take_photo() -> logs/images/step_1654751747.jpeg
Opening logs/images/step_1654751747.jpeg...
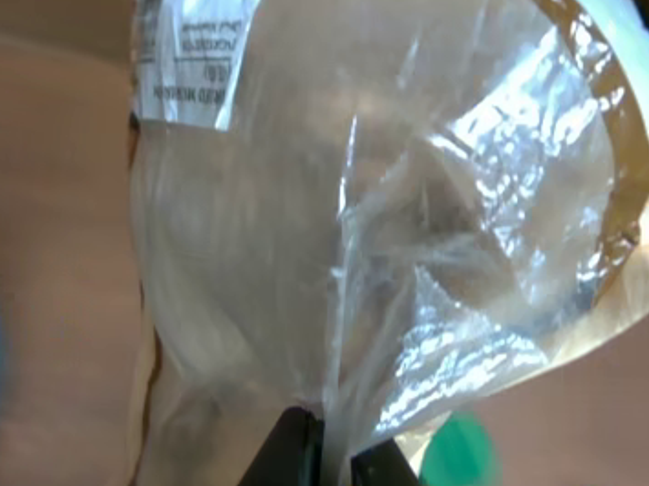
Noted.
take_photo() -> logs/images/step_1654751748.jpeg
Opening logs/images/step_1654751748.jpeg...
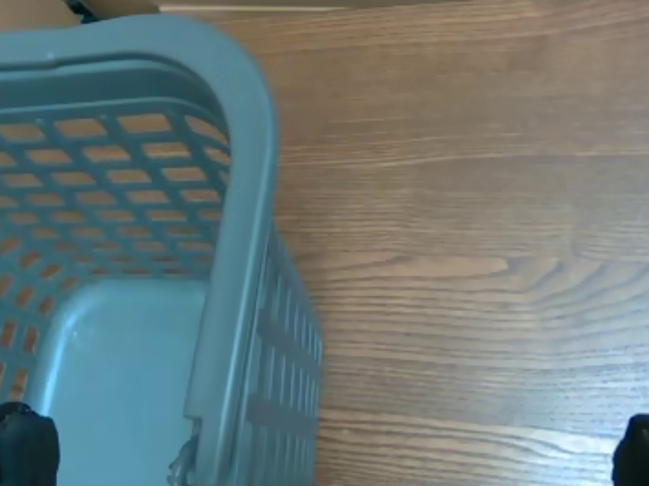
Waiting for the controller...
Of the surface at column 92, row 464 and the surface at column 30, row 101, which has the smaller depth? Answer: The surface at column 30, row 101
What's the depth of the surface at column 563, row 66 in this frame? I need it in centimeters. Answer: 50.1 cm
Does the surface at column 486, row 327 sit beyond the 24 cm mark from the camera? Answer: Yep
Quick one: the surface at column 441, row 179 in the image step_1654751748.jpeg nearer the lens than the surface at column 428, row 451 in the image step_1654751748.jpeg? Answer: Nope
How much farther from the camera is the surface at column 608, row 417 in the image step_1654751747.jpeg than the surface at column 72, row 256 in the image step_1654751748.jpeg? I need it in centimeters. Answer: 12.9 cm
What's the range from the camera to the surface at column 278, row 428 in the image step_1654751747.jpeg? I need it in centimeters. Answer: 8.5 cm
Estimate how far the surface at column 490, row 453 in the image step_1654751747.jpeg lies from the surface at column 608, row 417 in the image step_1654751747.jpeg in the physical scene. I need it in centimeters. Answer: 13.2 cm
